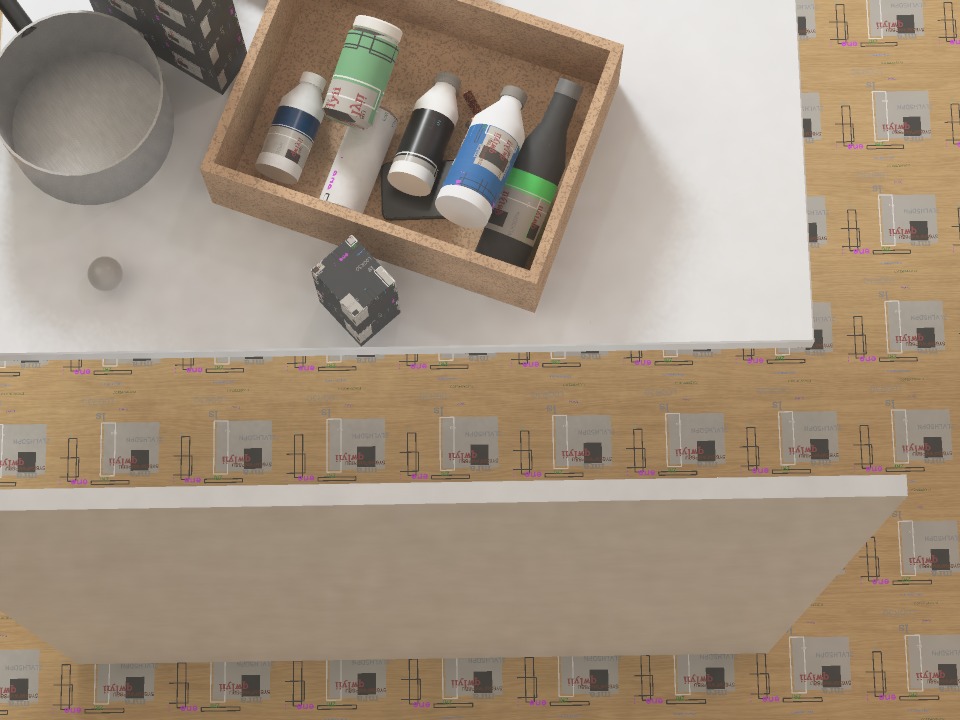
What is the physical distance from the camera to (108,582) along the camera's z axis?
2.57 metres

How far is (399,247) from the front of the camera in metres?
2.62

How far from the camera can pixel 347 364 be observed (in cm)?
337.7

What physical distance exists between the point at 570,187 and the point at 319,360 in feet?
2.88

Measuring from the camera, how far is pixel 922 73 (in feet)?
11.42

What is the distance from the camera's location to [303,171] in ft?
8.93

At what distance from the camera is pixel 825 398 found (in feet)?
11.02

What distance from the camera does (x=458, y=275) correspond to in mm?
2643

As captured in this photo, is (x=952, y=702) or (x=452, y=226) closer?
(x=452, y=226)

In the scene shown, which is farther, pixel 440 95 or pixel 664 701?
pixel 664 701

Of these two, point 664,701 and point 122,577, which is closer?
point 122,577

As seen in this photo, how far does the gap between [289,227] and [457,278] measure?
8.28 inches

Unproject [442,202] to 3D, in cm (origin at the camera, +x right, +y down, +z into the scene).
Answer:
(-4.2, -17.6, 258.8)

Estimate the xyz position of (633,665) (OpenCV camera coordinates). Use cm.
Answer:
(21.6, 43.0, 326.5)

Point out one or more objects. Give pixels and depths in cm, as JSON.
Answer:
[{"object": "jar", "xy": [362, 72], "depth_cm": 262.7}, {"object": "bottle", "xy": [426, 137], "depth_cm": 266.9}]

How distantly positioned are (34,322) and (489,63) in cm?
61.4

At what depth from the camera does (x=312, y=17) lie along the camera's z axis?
2771 mm

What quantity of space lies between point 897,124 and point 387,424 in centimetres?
88.4
